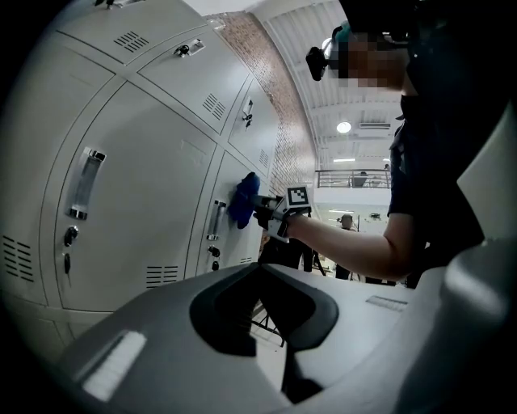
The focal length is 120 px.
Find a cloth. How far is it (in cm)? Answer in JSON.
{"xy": [242, 199], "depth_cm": 36.8}
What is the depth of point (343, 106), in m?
3.16
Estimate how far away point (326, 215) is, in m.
5.03
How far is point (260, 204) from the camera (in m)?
0.35
